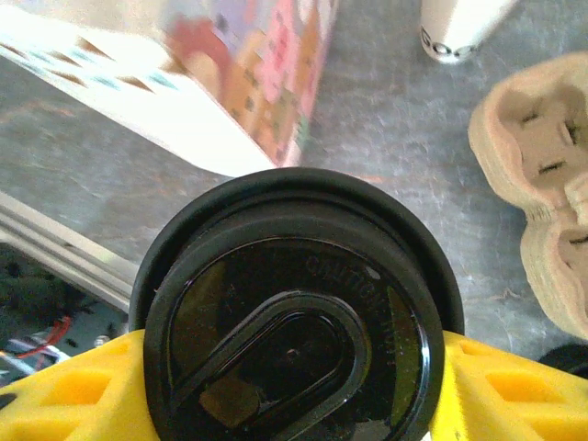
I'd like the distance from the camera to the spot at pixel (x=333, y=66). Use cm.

approximately 38.1 cm

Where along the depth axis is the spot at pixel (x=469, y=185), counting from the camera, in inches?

approximately 13.6 in

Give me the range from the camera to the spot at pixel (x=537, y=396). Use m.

approximately 0.070 m

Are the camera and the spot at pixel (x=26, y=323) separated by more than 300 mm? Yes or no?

yes

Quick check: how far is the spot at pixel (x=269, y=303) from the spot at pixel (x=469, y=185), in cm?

approximately 31.9 cm

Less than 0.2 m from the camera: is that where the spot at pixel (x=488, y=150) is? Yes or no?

no

